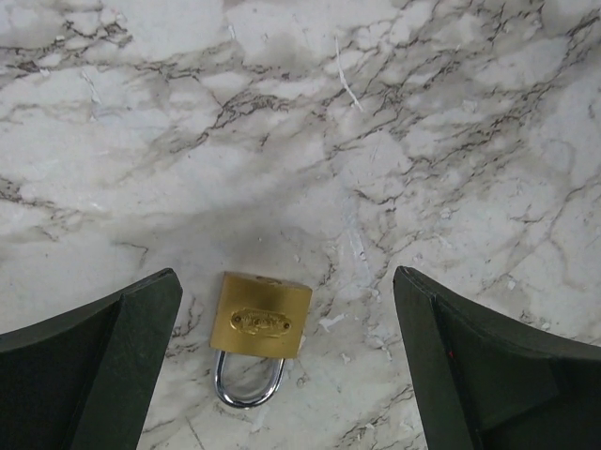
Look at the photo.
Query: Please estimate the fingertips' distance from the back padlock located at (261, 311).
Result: 4.9 cm
